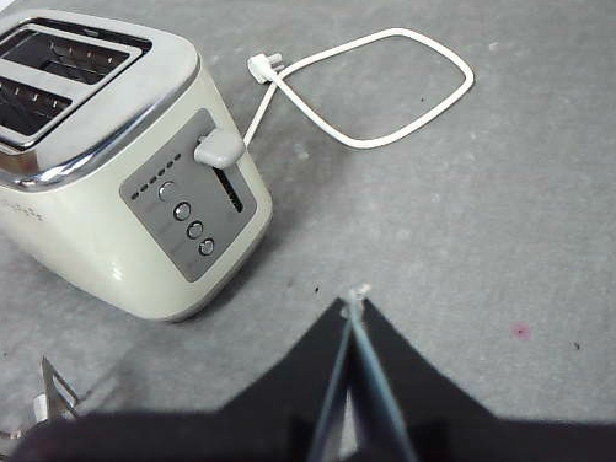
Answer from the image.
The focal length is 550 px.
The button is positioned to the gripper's left.
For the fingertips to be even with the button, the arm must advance 0.245 m.
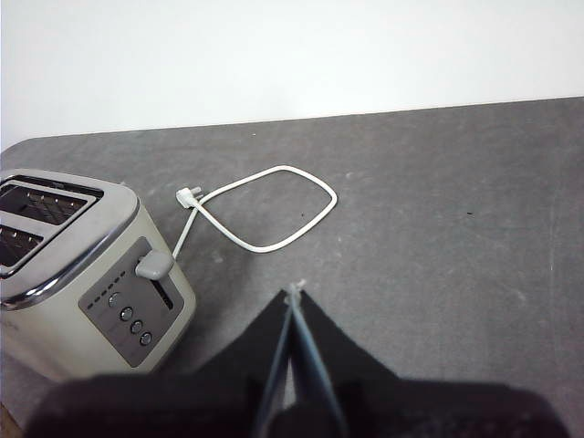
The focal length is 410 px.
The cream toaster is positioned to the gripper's left.
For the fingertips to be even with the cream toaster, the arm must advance 0.184 m.
